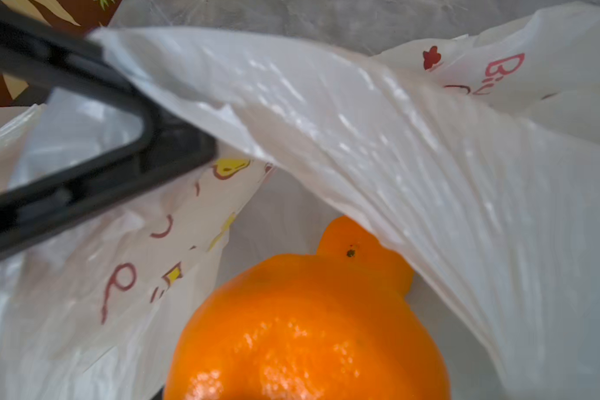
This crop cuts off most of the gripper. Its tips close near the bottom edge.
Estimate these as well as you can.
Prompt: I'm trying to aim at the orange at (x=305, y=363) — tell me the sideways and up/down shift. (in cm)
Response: 0 centimeters to the right, 4 centimeters up

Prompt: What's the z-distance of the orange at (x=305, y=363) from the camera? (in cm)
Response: 6 centimeters

